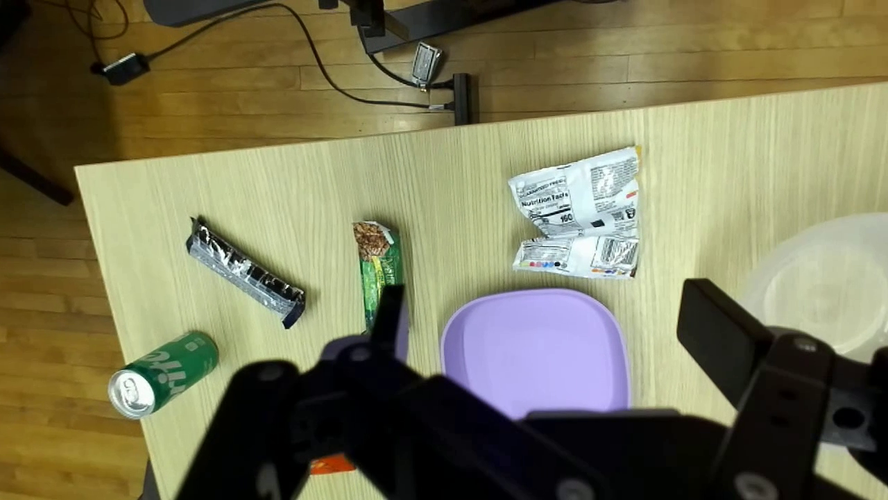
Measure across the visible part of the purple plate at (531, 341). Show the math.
True size ~ 18.3 cm
Opposite edges: (442, 361), (623, 345)
Apparent size = sqrt((623 - 442)**2 + (361 - 345)**2) = 182 px
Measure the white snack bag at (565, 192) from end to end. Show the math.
True size ~ 11.8 cm
Opposite edges: (512, 193), (638, 191)
Apparent size = sqrt((638 - 512)**2 + (193 - 191)**2) = 126 px
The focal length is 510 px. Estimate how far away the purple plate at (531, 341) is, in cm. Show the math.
Distance from the camera = focal length * true size / apparent size = 510 * 18.3 / 182 = 51.3 cm
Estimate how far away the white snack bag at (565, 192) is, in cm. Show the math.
Distance from the camera = focal length * true size / apparent size = 510 * 11.8 / 126 = 47.8 cm
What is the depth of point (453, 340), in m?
0.532
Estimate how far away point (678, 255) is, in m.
0.485
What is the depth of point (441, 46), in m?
1.186
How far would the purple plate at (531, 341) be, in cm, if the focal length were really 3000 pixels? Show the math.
Distance from the camera = focal length * true size / apparent size = 3000 * 18.3 / 182 = 301.6 cm
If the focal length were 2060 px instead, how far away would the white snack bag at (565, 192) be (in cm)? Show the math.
Distance from the camera = focal length * true size / apparent size = 2060 * 11.8 / 126 = 192.9 cm
